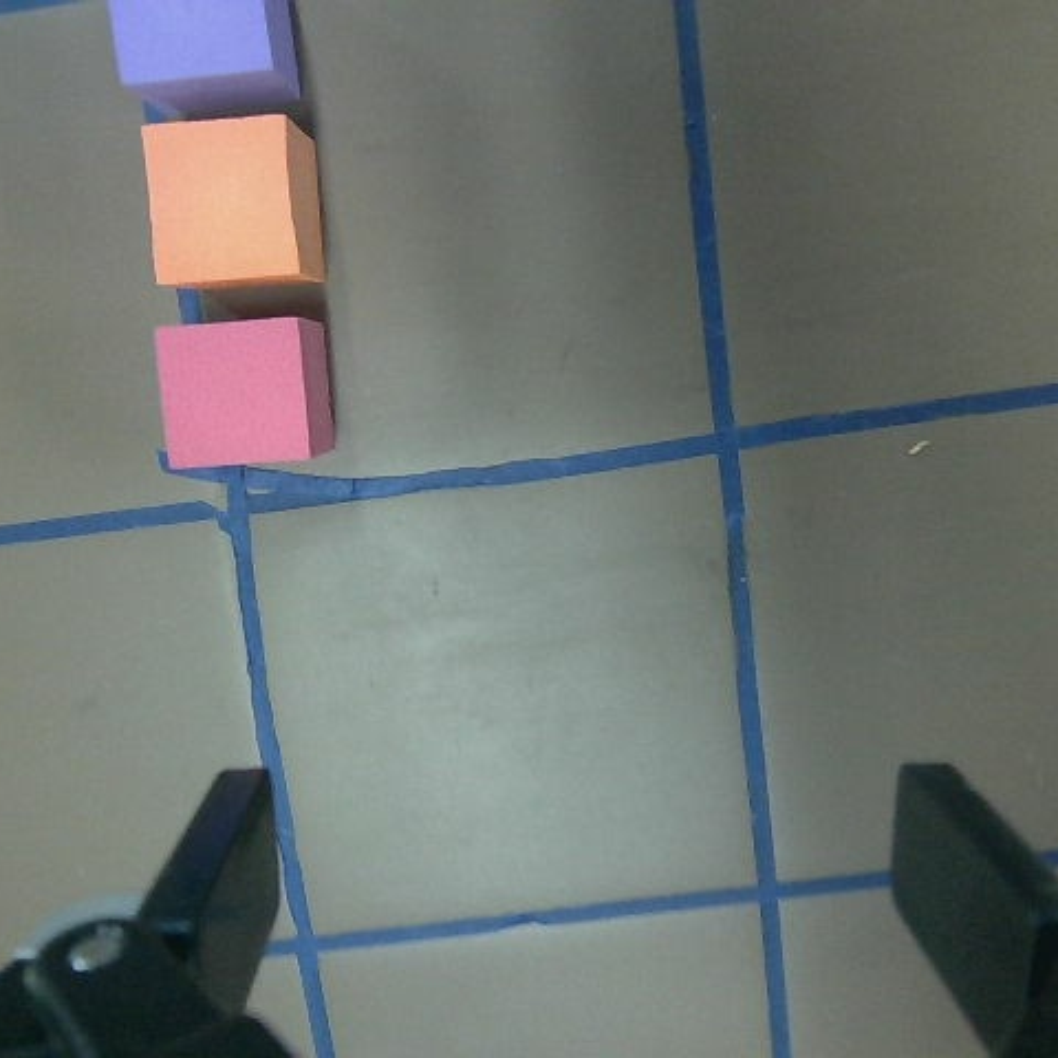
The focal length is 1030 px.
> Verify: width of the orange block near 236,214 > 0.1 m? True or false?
False.
